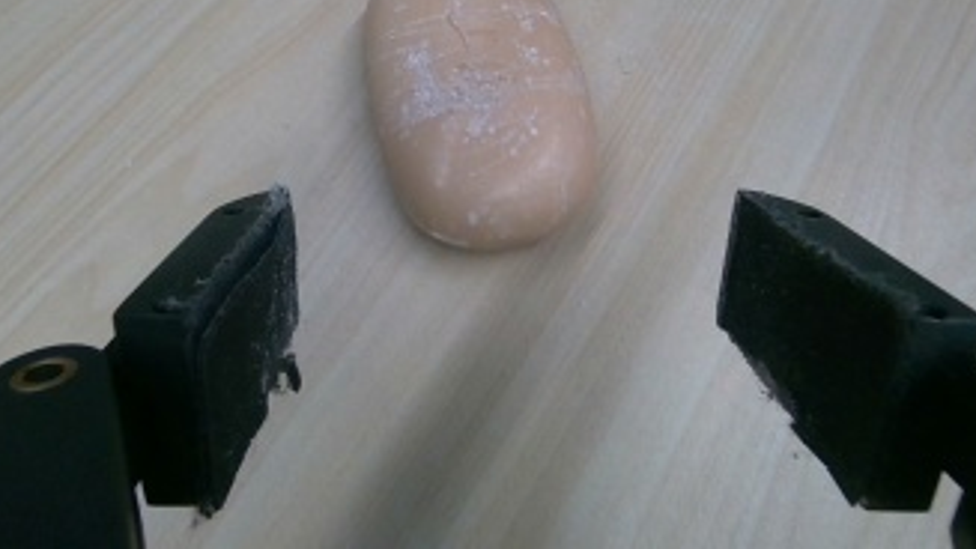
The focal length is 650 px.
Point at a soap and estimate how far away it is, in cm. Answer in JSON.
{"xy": [479, 93], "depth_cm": 16.2}
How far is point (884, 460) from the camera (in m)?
0.069
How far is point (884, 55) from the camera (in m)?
0.199
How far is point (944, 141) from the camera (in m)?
0.187
